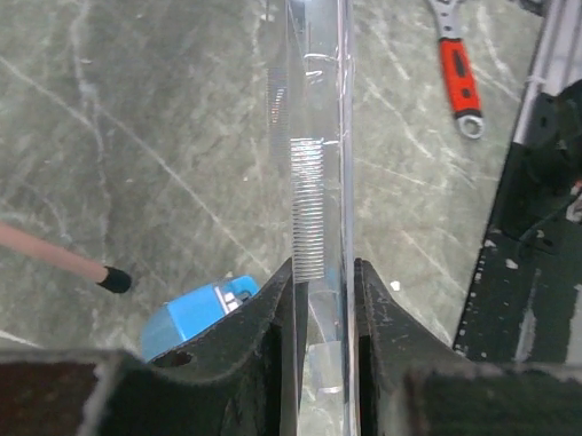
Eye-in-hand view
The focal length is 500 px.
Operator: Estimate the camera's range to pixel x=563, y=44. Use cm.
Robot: Roughly 60.8 cm
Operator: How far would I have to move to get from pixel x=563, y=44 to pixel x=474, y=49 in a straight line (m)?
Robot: Roughly 0.133 m
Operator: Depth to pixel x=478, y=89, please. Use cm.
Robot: Roughly 57.1 cm
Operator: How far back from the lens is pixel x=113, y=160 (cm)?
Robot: Roughly 49.3 cm
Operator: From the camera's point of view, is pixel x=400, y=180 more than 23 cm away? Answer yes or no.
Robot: Yes
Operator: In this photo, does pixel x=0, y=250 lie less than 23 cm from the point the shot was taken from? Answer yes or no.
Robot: No
